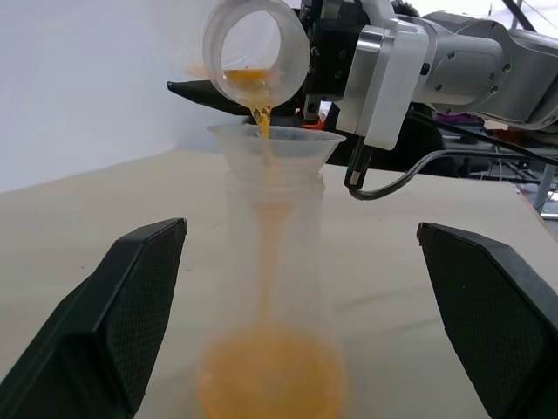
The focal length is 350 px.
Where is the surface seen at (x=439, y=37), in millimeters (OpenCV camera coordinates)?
(88, -95, 185)

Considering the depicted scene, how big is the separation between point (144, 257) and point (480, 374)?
0.073 m

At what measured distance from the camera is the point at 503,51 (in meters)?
0.202

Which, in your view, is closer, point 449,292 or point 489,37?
point 449,292

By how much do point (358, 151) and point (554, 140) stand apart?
0.173m

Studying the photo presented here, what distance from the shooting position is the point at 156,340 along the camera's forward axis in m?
0.076

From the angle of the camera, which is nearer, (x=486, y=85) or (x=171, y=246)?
(x=171, y=246)

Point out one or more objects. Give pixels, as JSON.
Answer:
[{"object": "clear funnel", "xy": [272, 142]}, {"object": "frosted bottle", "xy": [275, 253]}, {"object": "thin orange stream", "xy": [262, 118]}]

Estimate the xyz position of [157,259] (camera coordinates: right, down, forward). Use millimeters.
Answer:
(-28, 11, 78)

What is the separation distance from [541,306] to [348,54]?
14.6 centimetres

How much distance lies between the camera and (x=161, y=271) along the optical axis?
0.080 meters

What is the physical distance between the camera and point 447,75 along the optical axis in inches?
7.67

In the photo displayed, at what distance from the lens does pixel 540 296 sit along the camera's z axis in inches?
2.42

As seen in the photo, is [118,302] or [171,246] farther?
[171,246]

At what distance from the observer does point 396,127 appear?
164 millimetres

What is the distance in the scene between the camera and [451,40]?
0.186 meters

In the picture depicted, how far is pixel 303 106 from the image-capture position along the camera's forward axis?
194 millimetres

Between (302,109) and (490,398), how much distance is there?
0.164m
